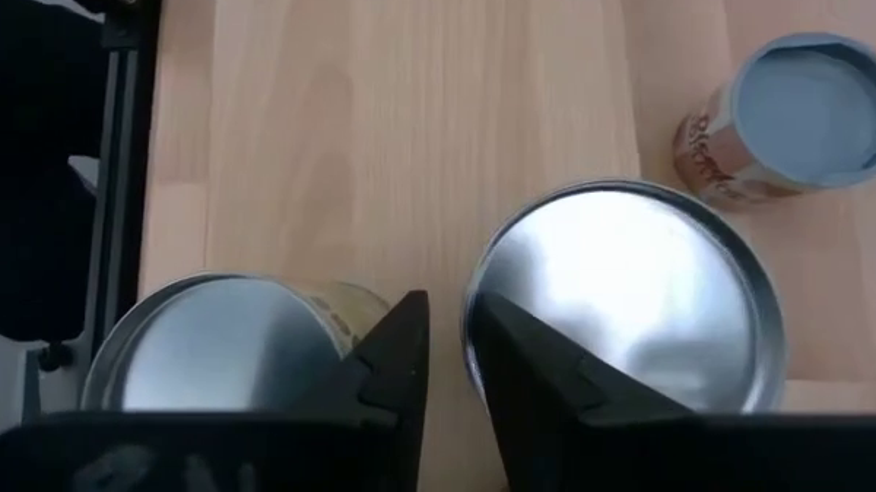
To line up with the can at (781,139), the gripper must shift right.
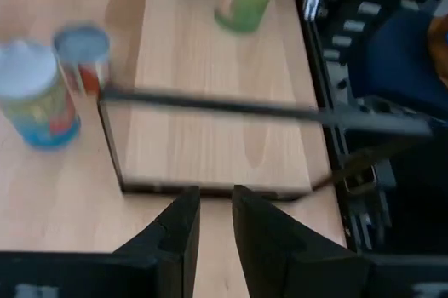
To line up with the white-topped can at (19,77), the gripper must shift left.
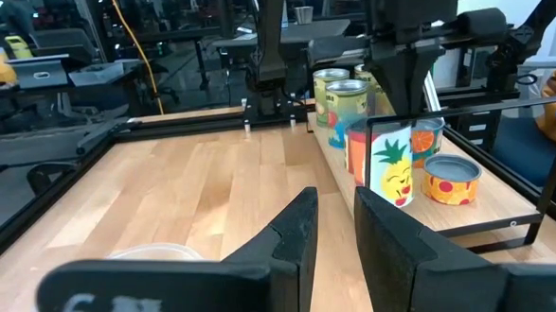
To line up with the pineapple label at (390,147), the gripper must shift right.
